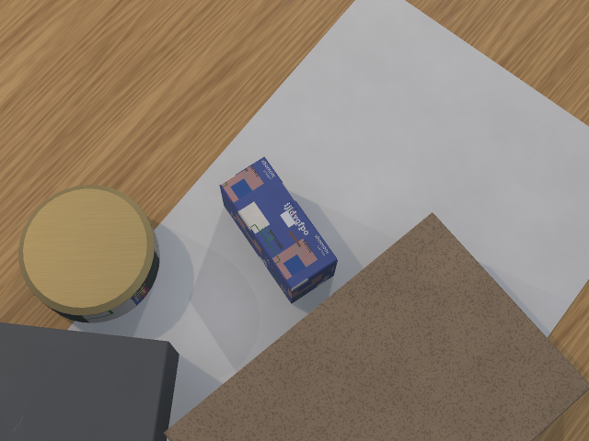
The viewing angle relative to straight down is 17°.
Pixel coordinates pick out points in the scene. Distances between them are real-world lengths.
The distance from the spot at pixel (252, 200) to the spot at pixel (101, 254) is 10.0cm.
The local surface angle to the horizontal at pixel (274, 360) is 0°.
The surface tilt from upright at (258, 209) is 90°.
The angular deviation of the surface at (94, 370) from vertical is 90°.
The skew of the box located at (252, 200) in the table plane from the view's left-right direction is 56°.
